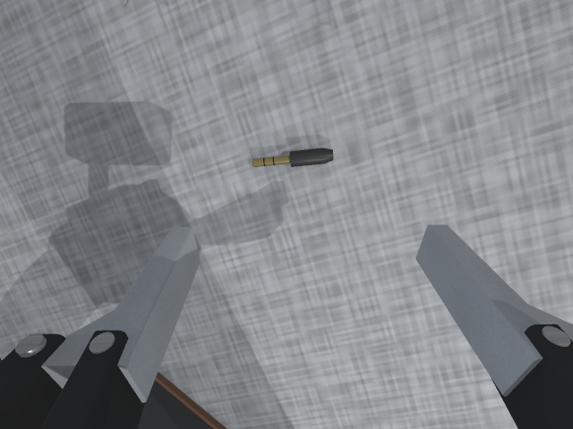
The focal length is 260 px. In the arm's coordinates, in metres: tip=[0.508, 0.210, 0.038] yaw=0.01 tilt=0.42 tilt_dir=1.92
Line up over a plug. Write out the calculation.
Plug: at (298, 158)
Where the gripper would land: (316, 204)
Error right in the image ≈ -0.013 m
Error up in the image ≈ 0.035 m
Image right, in the arm's axes = (cos(yaw), sin(yaw)) = (cos(0.01), sin(0.01)) = (1.000, 0.010)
Image up, in the arm's axes = (-sin(yaw), cos(yaw)) = (-0.010, 1.000)
Move = error right × image right + error up × image up = -0.013 × (1.000, 0.010) + 0.035 × (-0.010, 1.000) = (-0.013, 0.035) m
New position = tip + move = (0.508, 0.210) + (-0.013, 0.035) = (0.495, 0.245) m
Length of the move = √((-0.013)² + 0.035²) = 0.037 m
Lined up to begin with (within 0.02 m)? 0.037 ≥ 0.02, so no
